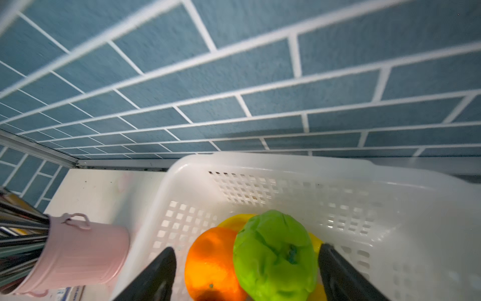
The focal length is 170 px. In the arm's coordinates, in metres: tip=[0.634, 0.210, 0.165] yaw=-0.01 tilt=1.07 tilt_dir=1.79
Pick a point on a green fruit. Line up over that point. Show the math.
Green fruit: pixel (274, 256)
Spot straight below the gripper: (260, 257)
Gap right in the image ≈ 0.010 m
Gap up in the image ≈ 0.000 m
Image right, in the arm's axes = (cos(yaw), sin(yaw)) = (cos(-0.01), sin(-0.01)) = (1.000, -0.010)
Image up, in the arm's axes = (-sin(yaw), cos(yaw)) = (0.010, 1.000)
Move = gap right × image right + gap up × image up = 0.010 × (1.000, -0.010) + 0.000 × (0.010, 1.000) = (0.010, 0.000) m
Goal = tip + move = (0.634, 0.210) + (0.010, 0.000) = (0.644, 0.210) m
Distance to move = √(0.010² + 0.000²) = 0.010 m
Lined up to begin with (within 0.02 m)? 0.010 < 0.02, so yes
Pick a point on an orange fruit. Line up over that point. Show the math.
Orange fruit: pixel (209, 273)
Spot straight below the gripper: (260, 257)
Gap right in the image ≈ -0.062 m
Gap up in the image ≈ -0.010 m
Image right, in the arm's axes = (cos(yaw), sin(yaw)) = (cos(-0.01), sin(-0.01)) = (1.000, -0.010)
Image up, in the arm's axes = (-sin(yaw), cos(yaw)) = (0.010, 1.000)
Move = gap right × image right + gap up × image up = -0.062 × (1.000, -0.010) + (-0.010) × (0.010, 1.000) = (-0.062, -0.009) m
Goal = tip + move = (0.634, 0.210) + (-0.062, -0.009) = (0.572, 0.201) m
Distance to move = √((-0.062)² + (-0.009)²) = 0.063 m
Lined up to begin with (within 0.02 m)? 0.063 ≥ 0.02, so no
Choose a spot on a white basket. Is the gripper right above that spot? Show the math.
White basket: pixel (399, 218)
Spot straight below the gripper: (260, 257)
Gap right in the image ≈ 0.104 m
Gap up in the image ≈ 0.025 m
Image right, in the arm's axes = (cos(yaw), sin(yaw)) = (cos(-0.01), sin(-0.01)) = (1.000, -0.010)
Image up, in the arm's axes = (-sin(yaw), cos(yaw)) = (0.010, 1.000)
Move = gap right × image right + gap up × image up = 0.104 × (1.000, -0.010) + 0.025 × (0.010, 1.000) = (0.104, 0.024) m
Goal = tip + move = (0.634, 0.210) + (0.104, 0.024) = (0.738, 0.234) m
Distance to move = √(0.104² + 0.024²) = 0.107 m
Lined up (within 0.02 m)? 0.107 ≥ 0.02, so no
